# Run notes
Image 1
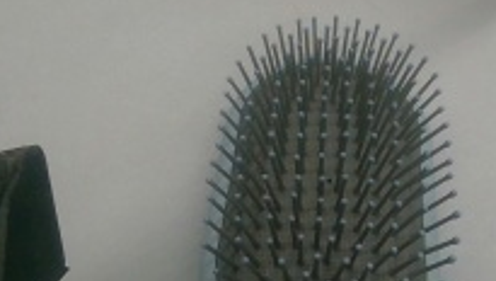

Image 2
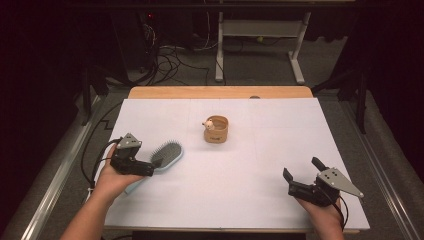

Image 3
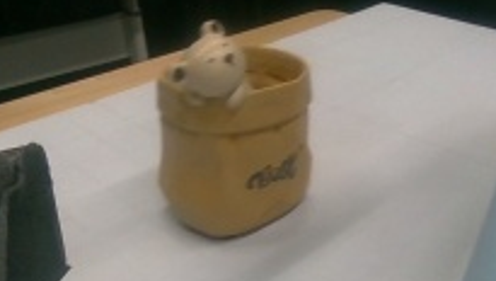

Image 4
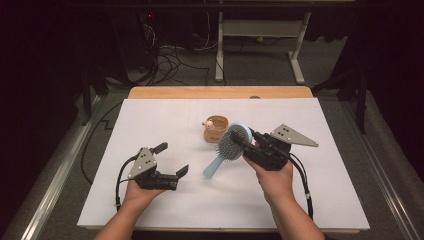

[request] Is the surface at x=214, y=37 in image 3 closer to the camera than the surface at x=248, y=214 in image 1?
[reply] no
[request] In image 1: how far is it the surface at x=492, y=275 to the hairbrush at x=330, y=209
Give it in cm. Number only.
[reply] 6.4
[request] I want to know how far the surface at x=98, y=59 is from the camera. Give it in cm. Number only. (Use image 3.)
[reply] 178.7
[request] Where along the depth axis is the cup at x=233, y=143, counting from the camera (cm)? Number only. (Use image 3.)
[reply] 24.8
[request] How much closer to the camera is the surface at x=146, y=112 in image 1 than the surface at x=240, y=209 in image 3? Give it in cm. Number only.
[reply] 5.4
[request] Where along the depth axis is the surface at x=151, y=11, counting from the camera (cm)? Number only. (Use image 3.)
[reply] 185.2
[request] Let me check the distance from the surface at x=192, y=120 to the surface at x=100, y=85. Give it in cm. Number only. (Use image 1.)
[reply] 4.1
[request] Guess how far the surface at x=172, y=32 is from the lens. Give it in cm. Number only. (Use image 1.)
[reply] 23.2
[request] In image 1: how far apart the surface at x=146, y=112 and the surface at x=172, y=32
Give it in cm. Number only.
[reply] 4.3
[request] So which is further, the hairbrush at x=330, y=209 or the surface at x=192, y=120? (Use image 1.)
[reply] surface at x=192, y=120
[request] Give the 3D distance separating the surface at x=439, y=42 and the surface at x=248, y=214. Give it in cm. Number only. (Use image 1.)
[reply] 12.6
